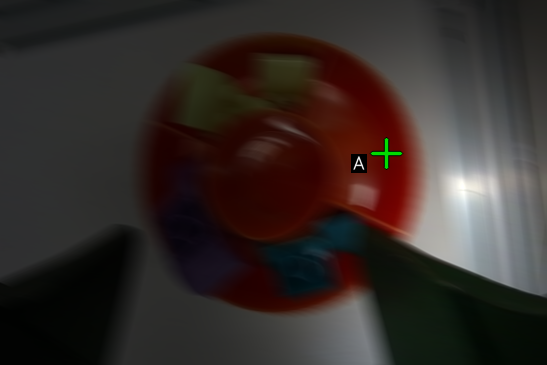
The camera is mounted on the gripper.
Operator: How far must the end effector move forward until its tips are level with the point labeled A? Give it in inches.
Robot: around 2.9 inches
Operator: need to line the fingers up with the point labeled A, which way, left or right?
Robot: right
